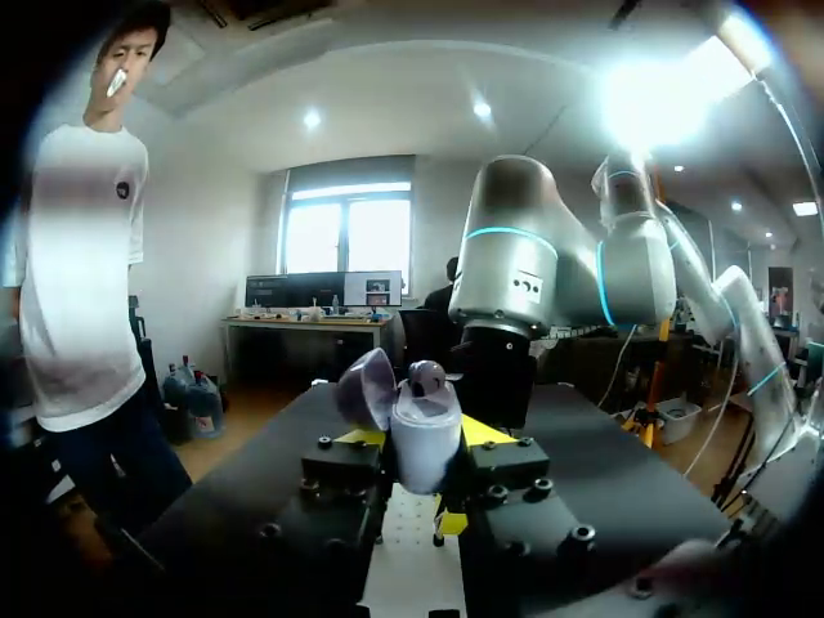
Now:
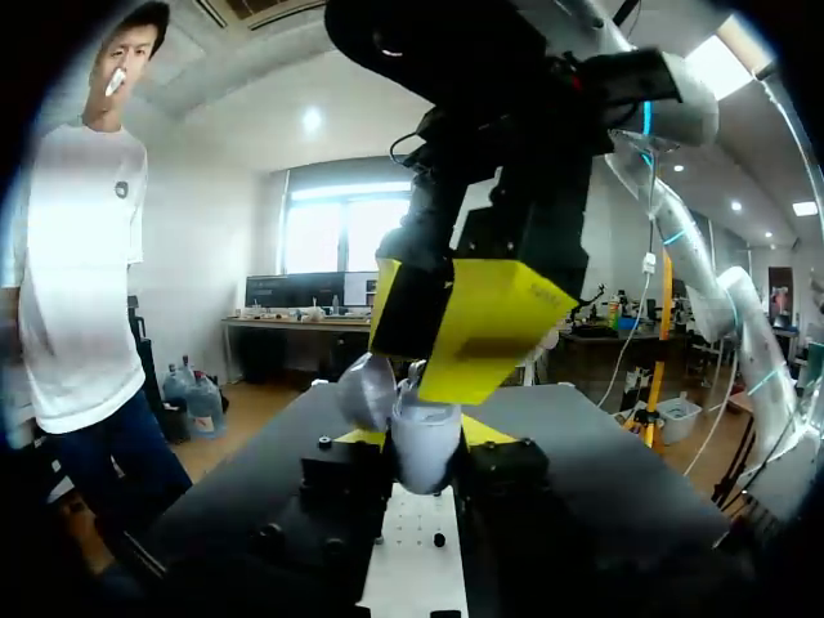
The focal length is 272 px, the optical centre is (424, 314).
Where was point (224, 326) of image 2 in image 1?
[225, 326]
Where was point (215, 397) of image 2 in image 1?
[215, 396]
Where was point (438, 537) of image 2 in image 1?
[437, 537]
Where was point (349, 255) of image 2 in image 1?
[349, 255]
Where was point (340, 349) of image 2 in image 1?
[340, 349]
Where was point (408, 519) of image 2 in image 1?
[408, 519]
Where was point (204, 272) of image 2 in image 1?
[204, 272]
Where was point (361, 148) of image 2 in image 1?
[361, 148]
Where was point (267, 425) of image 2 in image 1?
[267, 425]
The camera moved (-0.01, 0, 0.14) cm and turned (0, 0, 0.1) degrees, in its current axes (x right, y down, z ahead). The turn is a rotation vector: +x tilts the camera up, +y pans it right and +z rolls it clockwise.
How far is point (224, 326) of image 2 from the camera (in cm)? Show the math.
Match in image 1: (225, 326)
Lens distortion: too large to triangulate
Estimated depth ≈ 230.3 cm
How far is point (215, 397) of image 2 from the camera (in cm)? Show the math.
Match in image 1: (215, 396)
Lens distortion: too large to triangulate
Estimated depth ≈ 140.3 cm
